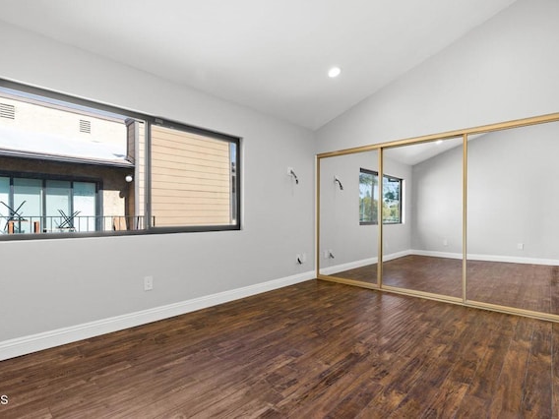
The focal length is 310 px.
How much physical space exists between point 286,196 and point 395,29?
2.39 metres

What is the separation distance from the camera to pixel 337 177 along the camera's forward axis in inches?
191

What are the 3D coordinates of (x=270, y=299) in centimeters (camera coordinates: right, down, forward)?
(-11, 111, 382)

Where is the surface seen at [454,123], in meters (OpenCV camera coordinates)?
(2.04, -1.01, 3.63)

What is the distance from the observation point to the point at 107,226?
286 centimetres

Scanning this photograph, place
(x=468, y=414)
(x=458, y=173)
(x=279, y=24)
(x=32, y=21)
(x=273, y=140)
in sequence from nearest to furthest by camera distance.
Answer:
(x=468, y=414)
(x=32, y=21)
(x=279, y=24)
(x=458, y=173)
(x=273, y=140)

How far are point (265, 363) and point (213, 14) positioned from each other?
2.78 metres

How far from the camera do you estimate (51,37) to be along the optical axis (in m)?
2.48

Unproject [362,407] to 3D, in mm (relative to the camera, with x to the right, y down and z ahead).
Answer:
(456, 1086, 1702)

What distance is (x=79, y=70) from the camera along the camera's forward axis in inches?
103

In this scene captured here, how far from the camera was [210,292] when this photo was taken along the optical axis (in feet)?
11.7

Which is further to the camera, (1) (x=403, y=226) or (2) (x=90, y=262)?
(1) (x=403, y=226)

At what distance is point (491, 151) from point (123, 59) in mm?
3882

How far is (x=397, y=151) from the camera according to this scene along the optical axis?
418 centimetres

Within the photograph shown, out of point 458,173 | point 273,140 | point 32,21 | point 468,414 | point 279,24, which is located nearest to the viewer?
point 468,414

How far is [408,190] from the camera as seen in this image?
13.7ft

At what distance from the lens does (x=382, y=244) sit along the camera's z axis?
14.1ft

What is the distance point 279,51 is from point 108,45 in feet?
5.19

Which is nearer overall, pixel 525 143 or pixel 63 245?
pixel 63 245

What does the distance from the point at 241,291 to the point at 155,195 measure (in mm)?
1572

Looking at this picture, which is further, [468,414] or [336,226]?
[336,226]

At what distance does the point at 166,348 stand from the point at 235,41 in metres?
2.77

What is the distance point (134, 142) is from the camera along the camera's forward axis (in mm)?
3075
